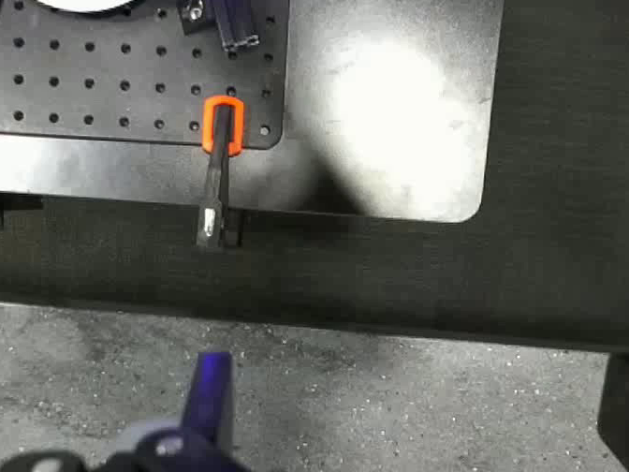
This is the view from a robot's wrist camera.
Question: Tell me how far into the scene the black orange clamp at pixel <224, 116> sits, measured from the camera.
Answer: 47 cm.

